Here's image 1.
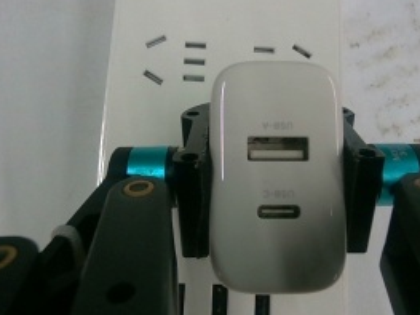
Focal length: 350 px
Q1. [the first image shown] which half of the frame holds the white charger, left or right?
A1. right

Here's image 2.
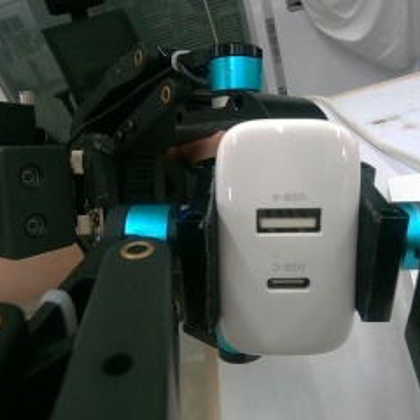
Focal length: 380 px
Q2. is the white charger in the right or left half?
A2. right

